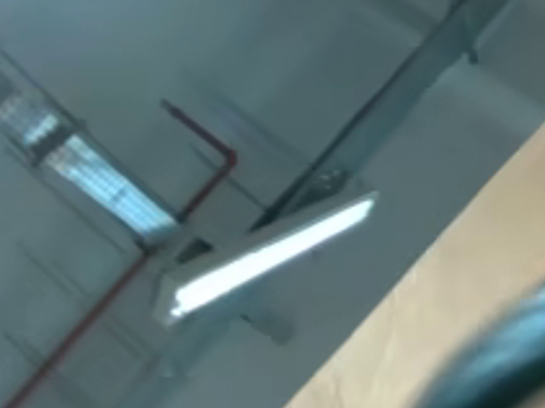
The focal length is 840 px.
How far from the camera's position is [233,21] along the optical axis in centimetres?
356.3

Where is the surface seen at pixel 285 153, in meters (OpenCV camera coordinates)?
(0.079, -0.251, 4.168)

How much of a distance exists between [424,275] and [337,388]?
18.3 centimetres

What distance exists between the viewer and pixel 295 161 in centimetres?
415.5

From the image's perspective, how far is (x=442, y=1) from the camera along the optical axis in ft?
14.530

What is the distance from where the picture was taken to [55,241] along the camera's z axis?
341.9 cm

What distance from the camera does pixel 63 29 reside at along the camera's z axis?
9.396 ft

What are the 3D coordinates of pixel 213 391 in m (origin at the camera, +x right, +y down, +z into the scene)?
(-0.265, 0.894, 4.128)

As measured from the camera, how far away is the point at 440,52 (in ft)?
14.182

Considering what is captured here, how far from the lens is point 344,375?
41.16 inches

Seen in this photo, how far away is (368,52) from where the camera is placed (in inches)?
169.06

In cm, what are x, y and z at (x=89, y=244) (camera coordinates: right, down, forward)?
(-73.4, 16.1, 359.0)

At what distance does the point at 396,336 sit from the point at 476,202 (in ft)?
0.708

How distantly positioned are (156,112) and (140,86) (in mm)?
196

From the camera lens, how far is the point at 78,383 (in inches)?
160.87
